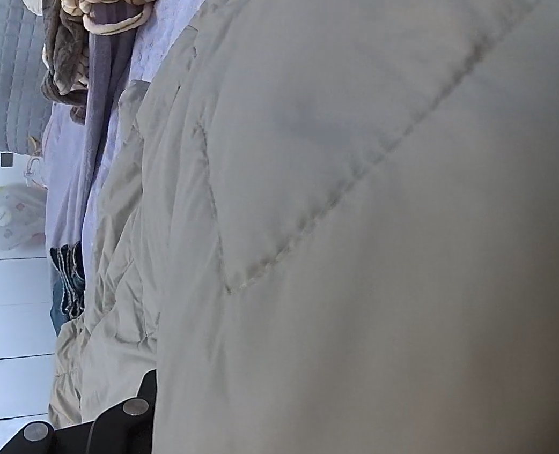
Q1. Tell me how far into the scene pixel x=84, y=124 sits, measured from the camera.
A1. roughly 54.3 centimeters

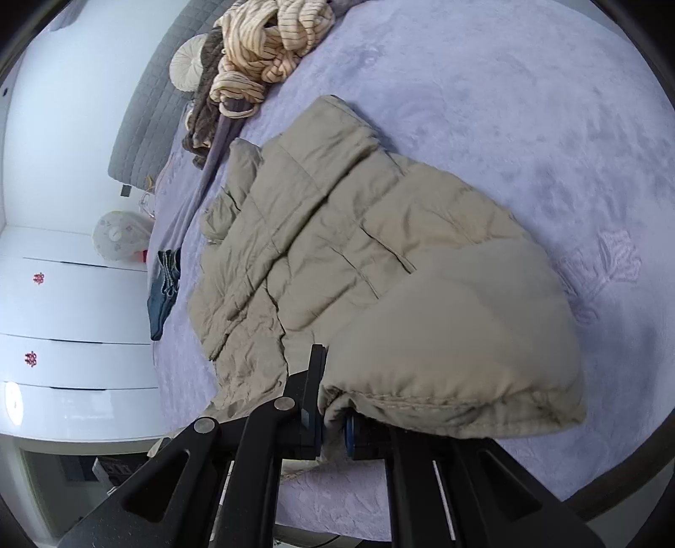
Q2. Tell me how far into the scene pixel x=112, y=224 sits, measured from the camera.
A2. roughly 161.8 centimeters

